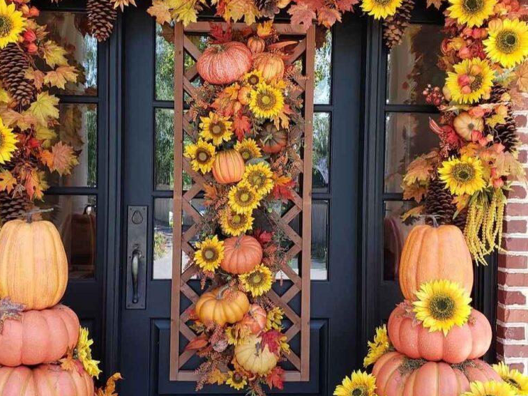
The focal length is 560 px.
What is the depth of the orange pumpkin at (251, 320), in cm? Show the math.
Edges: (254, 303), (254, 334)
Real size ≈ 14.0 cm
Apparent size = 334 - 303 = 31 px
Distance from the camera = focal length · real size / apparent size = 560 · 14.0 / 31 = 252.9 cm
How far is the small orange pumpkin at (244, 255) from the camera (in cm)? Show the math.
Edges: (223, 255), (263, 255)
Real size ≈ 17.7 cm
Apparent size = 263 - 223 = 40 px
Distance from the camera = focal length · real size / apparent size = 560 · 17.7 / 40 = 247.8 cm
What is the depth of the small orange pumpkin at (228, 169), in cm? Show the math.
Edges: (228, 149), (228, 184)
Real size ≈ 15.6 cm
Apparent size = 184 - 149 = 35 px
Distance from the camera = focal length · real size / apparent size = 560 · 15.6 / 35 = 249.6 cm
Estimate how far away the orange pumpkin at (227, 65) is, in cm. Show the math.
Edges: (196, 62), (252, 62)
Real size ≈ 24.7 cm
Apparent size = 252 - 196 = 56 px
Distance from the camera = focal length · real size / apparent size = 560 · 24.7 / 56 = 247.0 cm
